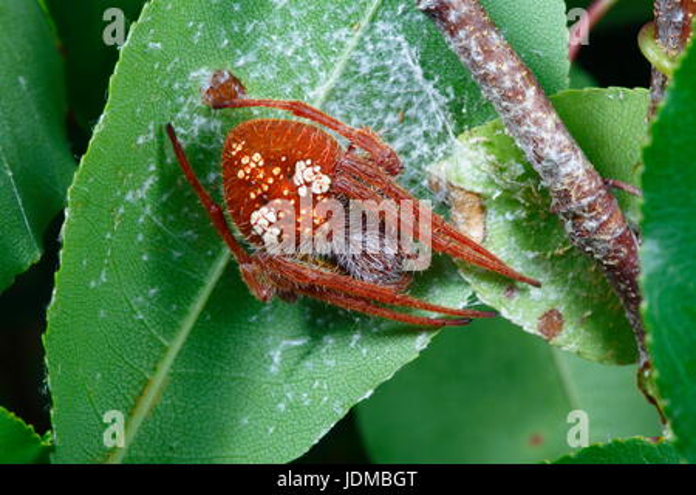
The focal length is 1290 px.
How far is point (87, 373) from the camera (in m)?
0.101
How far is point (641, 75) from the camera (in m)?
0.122
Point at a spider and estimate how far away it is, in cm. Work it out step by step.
Position in the image: (327, 178)
Endpoints: (169, 126), (494, 314)
Size in the image = sqrt((494 - 169)**2 + (314 - 126)**2) = 375 px
Physical size ~ 3.0 cm
Depth = focal length * physical size / size in the image = 1290 * 3.0 / 375 = 10.3 cm
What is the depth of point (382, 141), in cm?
10.3
